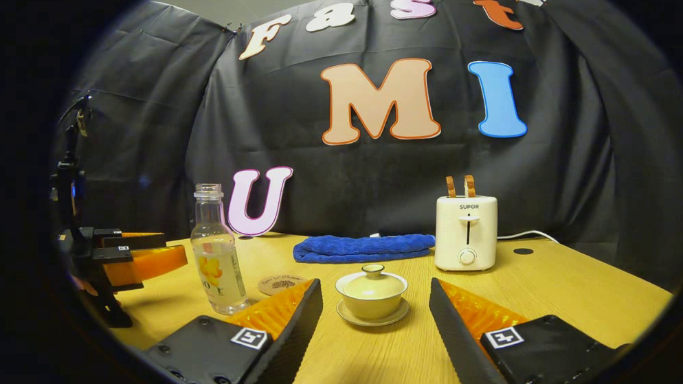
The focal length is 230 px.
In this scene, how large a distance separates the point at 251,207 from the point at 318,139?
1.418 ft

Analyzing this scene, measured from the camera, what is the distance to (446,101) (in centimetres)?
59.2

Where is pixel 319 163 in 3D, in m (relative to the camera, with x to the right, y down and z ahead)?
(-0.078, -0.115, 0.772)

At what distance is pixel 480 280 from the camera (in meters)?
0.32

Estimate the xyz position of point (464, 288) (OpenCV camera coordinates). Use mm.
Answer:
(206, 194, 305)

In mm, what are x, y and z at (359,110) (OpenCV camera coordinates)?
(51, -309, 695)

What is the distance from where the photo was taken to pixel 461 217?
1.224ft

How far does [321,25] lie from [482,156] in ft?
3.23

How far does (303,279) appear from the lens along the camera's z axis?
38.9 cm

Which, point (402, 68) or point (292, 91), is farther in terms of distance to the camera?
point (292, 91)

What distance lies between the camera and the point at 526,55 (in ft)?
1.44

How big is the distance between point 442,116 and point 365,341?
0.69 meters

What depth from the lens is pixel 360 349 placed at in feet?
0.60

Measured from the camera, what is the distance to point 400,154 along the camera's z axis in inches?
26.49

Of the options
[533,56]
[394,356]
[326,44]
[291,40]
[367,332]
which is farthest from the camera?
[291,40]

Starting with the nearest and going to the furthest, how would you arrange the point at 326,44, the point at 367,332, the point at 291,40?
the point at 367,332
the point at 326,44
the point at 291,40

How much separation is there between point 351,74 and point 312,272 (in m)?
0.72

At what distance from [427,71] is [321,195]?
24.62 inches

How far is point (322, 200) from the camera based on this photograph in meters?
0.79

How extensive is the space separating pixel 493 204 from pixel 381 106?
1.653 feet

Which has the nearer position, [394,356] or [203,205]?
[394,356]

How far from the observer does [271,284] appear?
0.36m
